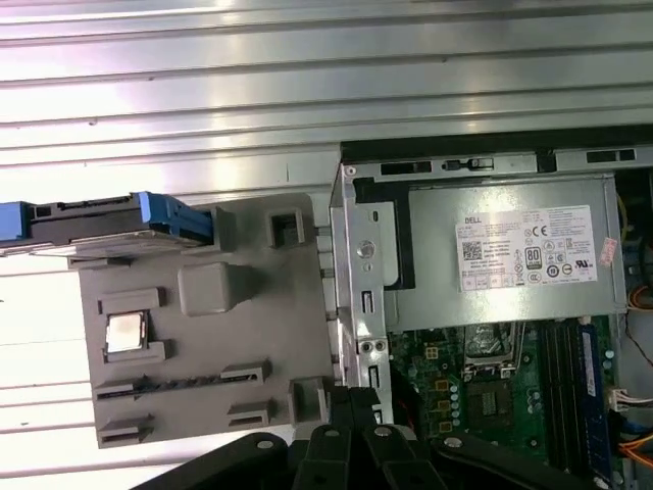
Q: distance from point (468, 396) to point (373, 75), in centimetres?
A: 31.1 centimetres.
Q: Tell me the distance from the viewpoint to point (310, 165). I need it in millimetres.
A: 382 millimetres.
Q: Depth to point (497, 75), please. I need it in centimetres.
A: 39.1 centimetres.
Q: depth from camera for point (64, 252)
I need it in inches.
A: 10.4 inches.
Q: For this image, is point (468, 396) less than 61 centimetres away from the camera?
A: Yep.
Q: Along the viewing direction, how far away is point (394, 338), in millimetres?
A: 359 millimetres.
